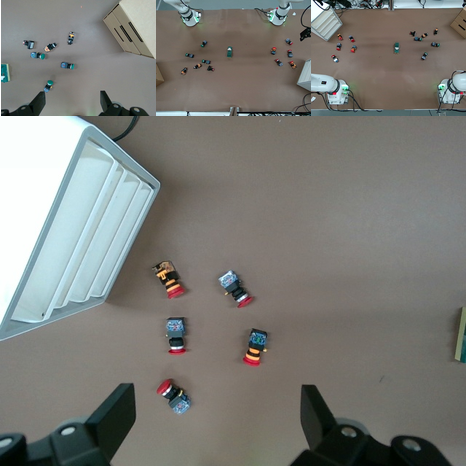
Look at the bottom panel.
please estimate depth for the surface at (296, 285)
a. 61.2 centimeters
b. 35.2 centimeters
a
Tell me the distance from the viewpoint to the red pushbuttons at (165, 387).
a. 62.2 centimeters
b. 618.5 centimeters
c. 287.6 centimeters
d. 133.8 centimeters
a
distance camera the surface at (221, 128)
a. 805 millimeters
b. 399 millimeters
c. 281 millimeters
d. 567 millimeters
d
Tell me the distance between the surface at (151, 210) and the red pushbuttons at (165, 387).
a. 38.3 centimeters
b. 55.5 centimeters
a
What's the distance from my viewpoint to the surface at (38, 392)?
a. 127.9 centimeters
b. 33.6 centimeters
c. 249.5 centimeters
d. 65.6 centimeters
d
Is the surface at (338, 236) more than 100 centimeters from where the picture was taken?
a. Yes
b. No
b
